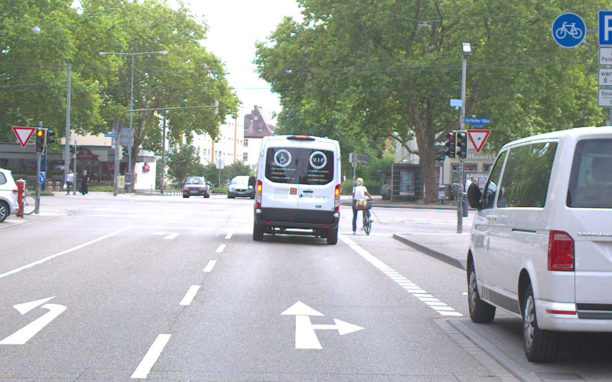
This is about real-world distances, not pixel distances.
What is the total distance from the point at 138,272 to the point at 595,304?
12.3 metres

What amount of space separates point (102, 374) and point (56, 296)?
718cm

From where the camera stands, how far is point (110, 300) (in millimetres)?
17496

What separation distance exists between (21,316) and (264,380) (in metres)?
5.06

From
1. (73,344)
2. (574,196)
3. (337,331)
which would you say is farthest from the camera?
(337,331)

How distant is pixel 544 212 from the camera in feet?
40.3

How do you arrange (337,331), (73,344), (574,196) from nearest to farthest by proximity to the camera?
(574,196)
(73,344)
(337,331)

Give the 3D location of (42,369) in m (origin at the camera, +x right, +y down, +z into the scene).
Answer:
(-2.08, 1.40, 11.44)

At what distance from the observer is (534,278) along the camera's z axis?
40.9 feet

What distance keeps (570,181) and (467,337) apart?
128 inches

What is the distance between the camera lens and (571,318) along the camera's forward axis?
11305 millimetres

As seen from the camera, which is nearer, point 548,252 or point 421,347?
point 548,252

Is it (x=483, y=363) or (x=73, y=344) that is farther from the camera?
(x=73, y=344)

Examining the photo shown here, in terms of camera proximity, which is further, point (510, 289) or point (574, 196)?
point (510, 289)

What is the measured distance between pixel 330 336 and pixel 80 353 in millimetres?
2703

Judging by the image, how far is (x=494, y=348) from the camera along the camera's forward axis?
13454 millimetres

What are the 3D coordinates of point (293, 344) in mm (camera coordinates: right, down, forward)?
(-113, 1405, 13355)

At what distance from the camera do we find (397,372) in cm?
1157

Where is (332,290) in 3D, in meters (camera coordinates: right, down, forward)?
(0.36, 1.36, 19.99)

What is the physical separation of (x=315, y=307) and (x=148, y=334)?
3.76 m

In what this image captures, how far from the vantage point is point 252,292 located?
754 inches

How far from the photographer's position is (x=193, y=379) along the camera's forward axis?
11.1m

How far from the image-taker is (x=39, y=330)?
1419 centimetres
